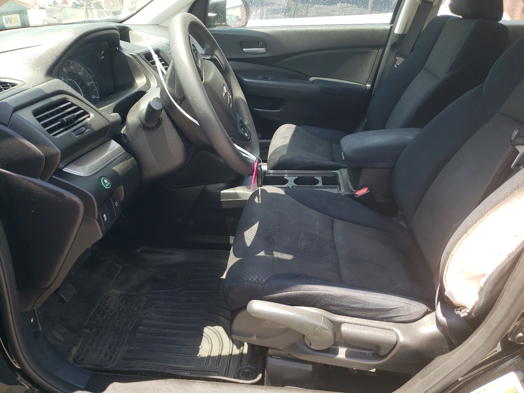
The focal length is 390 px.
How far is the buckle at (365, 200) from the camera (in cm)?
119.6
